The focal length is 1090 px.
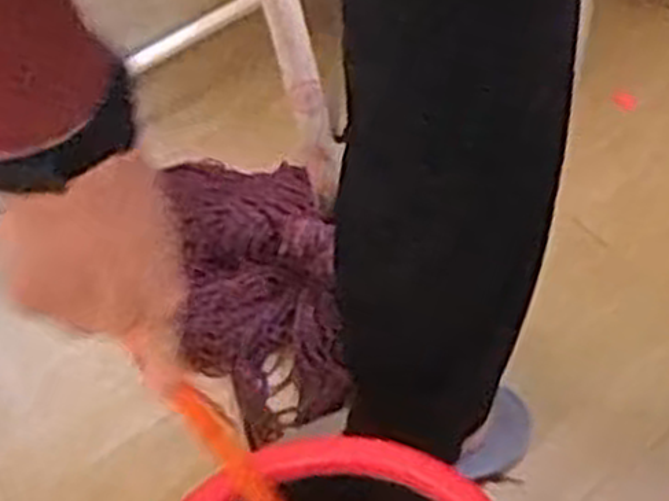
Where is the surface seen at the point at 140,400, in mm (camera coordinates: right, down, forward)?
(-173, 133, 980)

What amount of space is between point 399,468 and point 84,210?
300 mm

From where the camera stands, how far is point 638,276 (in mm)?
1036

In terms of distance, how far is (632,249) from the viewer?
41.58 inches

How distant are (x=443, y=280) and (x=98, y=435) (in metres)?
0.393

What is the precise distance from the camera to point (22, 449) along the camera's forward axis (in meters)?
0.959

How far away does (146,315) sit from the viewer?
20.73 inches

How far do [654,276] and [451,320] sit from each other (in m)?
0.365

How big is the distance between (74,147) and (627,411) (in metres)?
0.644

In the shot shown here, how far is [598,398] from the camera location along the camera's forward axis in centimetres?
95.4

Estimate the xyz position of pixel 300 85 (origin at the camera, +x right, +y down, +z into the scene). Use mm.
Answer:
(-29, -140, 914)

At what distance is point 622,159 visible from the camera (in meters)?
1.118

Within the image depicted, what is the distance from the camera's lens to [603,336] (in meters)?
0.998

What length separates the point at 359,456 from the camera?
0.682 metres

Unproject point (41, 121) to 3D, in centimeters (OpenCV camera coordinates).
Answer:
(-11.3, -5.0, 41.9)

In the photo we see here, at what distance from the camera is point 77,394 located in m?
0.983
